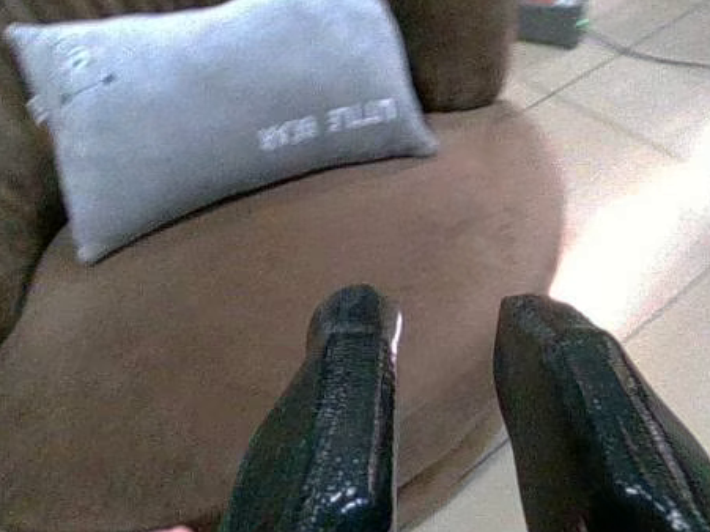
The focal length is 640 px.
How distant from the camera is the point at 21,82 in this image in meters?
0.73

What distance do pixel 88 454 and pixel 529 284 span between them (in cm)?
41.8

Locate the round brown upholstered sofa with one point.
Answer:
[290,318]

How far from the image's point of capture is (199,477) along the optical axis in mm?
520

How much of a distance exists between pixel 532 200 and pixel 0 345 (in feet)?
1.84

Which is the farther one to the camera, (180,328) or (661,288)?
(661,288)

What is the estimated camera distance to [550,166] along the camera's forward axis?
72.3 cm

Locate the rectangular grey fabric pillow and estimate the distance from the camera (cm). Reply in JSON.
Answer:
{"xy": [219, 90], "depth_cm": 65.1}

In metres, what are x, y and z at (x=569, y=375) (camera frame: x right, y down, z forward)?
(0.024, 0.012, 0.070)

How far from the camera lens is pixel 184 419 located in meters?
0.54

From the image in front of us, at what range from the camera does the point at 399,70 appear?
2.230ft

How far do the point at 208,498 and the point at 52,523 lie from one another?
133mm

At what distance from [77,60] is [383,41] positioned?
1.017 feet

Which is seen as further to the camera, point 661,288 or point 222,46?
point 661,288

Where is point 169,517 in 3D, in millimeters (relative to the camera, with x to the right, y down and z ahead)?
(-146, 198, 516)

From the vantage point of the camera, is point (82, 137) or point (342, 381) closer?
point (342, 381)

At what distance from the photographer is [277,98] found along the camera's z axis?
2.149 ft

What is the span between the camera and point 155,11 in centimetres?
78.1

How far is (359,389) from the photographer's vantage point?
67 millimetres
